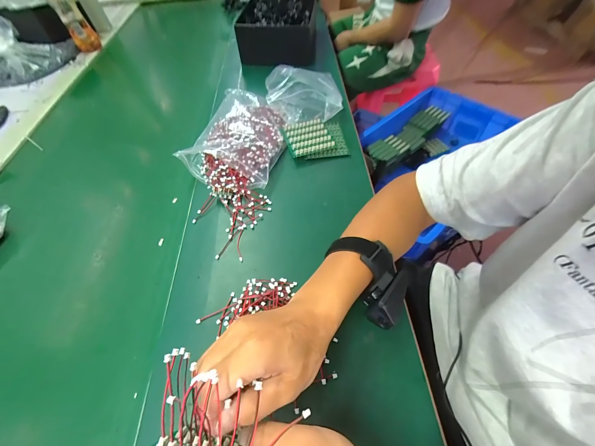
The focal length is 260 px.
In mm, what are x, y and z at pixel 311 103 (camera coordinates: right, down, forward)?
(28, -241, 520)

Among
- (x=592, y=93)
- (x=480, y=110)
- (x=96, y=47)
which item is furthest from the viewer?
(x=480, y=110)

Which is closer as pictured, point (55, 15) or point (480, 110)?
point (55, 15)

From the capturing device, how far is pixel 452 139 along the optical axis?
1.057m

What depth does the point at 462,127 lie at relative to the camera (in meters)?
1.042

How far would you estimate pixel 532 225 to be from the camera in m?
0.259

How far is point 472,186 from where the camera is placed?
10.49 inches

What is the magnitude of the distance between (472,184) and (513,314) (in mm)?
140

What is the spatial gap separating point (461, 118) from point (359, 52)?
1.674 ft

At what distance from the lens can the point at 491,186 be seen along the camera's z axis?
0.823ft

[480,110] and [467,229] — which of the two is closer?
[467,229]

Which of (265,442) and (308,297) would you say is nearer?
(265,442)

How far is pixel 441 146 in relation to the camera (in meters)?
1.026

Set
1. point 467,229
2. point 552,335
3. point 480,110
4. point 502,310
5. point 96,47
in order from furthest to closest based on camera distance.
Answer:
point 480,110 > point 96,47 > point 467,229 > point 502,310 > point 552,335

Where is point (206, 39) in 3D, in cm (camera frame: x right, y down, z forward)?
(-31.1, -62.8, 88.1)

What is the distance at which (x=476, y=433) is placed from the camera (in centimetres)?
35.4

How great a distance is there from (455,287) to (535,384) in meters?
0.232

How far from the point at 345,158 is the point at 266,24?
43.1cm

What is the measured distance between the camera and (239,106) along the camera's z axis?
1.623ft

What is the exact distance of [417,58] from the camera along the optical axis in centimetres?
113.3

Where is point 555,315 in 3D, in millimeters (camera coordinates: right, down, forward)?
(233, 83, 233)

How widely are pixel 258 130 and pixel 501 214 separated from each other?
0.373 m

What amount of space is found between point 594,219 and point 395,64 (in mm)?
1132
